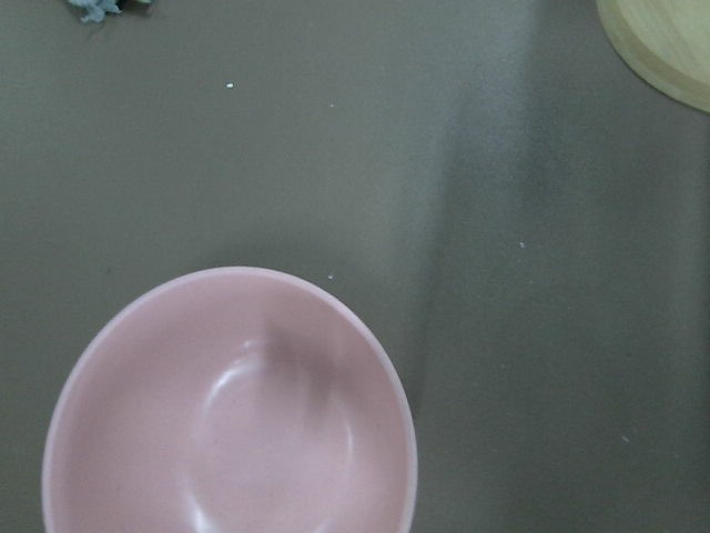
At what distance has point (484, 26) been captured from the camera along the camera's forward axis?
0.909 feet

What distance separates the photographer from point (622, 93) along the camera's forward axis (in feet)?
0.833

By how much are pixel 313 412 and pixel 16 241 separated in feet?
0.633

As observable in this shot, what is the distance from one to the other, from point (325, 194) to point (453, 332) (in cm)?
9.4

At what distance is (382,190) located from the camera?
25.8 centimetres

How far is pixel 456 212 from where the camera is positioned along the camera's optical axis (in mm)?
249

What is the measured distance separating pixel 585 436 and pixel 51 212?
0.291 meters

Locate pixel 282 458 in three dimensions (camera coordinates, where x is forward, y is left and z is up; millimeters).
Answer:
(226, 33, -85)

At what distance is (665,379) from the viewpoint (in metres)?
0.214

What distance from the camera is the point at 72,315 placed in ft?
0.865

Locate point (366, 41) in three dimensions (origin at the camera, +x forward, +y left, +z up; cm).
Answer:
(28.5, -0.6, 12.4)

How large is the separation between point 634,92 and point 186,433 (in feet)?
0.878

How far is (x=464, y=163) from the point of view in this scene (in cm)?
25.6

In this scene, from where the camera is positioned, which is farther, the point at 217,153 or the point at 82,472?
the point at 217,153

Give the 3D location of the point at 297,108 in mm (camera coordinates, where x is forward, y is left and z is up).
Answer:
(279, 32, 85)

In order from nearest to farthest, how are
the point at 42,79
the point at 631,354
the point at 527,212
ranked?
the point at 631,354 < the point at 527,212 < the point at 42,79

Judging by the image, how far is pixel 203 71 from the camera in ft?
0.971

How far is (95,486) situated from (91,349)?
2.11 inches

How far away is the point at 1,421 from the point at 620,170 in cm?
32.5

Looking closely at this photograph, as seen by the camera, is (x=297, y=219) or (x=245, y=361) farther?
(x=297, y=219)

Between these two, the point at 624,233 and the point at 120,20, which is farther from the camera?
the point at 120,20

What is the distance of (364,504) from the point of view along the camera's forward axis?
0.677ft

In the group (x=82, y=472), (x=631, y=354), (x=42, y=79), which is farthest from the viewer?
(x=42, y=79)
